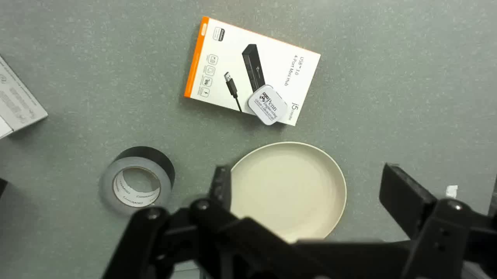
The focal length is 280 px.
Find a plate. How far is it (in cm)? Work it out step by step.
Pixel: (287, 190)
Opposite edges: (236, 162), (342, 214)
Size in the image = √((342 - 236)² + (214 - 162)²) = 118 px
Physical size ≈ 24.4 cm
Distance = focal length · physical size / size in the image = 280 · 24.4 / 118 = 57.9 cm
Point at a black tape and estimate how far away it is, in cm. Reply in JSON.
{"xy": [156, 158], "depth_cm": 48.8}
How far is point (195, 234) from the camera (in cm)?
11.3
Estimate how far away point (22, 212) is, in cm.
54.4
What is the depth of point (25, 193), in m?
0.530
